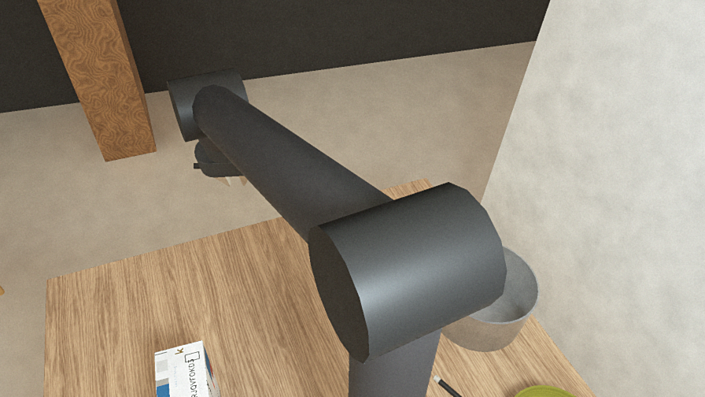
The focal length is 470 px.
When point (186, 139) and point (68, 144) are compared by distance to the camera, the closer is point (186, 139).
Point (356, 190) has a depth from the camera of 32.4 cm.
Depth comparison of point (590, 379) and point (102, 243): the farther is point (102, 243).
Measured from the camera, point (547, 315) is 114.7 cm away.
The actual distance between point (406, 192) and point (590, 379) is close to 59.0 cm.
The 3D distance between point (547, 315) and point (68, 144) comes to 235.1 cm.
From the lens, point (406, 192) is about 106.0 cm away.
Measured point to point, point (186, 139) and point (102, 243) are 156.5 cm apart.
